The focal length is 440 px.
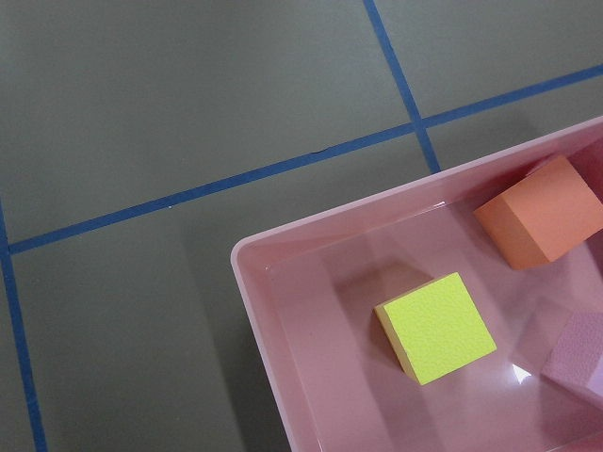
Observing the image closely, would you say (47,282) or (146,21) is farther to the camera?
(146,21)

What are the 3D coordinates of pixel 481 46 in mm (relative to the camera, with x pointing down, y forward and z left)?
(-175, 420, -174)

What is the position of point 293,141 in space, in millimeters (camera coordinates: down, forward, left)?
(-81, 412, 8)

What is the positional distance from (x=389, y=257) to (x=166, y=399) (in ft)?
0.755

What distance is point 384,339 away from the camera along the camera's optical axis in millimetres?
374

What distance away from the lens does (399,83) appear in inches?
16.44

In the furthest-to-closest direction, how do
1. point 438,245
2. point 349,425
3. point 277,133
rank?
point 277,133 > point 438,245 > point 349,425

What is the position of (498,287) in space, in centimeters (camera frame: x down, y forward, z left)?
(5.2, 37.7, -17.0)

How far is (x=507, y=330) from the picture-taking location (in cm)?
37.1

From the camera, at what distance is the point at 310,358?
1.223 ft

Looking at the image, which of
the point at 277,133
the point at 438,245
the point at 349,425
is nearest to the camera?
the point at 349,425

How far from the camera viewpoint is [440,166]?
40.3 cm

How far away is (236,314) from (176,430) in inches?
4.32

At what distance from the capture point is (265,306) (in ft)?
1.114

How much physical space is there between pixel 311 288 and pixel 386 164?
13.4cm

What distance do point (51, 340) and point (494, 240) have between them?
401 millimetres

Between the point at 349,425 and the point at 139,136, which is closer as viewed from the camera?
the point at 349,425

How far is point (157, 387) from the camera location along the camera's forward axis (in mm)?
380

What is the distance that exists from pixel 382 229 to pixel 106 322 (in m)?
0.260

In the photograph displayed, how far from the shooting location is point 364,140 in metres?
0.410

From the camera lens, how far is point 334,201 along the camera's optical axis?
0.401 metres

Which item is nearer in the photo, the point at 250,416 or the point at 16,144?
the point at 250,416

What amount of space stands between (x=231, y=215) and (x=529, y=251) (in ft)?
0.827
